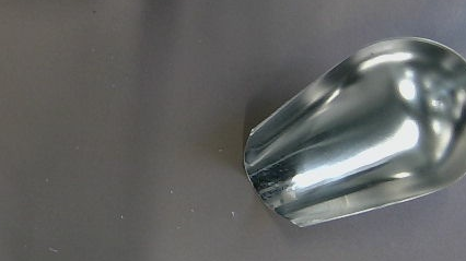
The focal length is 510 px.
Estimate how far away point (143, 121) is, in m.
0.352
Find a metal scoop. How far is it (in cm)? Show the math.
Pixel: (372, 130)
Edges: (360, 50), (402, 201)
Size in the image = sqrt((402 - 360)^2 + (201 - 50)^2) = 157 px
True size: about 9.9 cm
Distance = focal length * true size / size in the image = 510 * 9.9 / 157 = 32.2 cm
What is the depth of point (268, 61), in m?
0.354
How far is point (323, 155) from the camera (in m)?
0.327
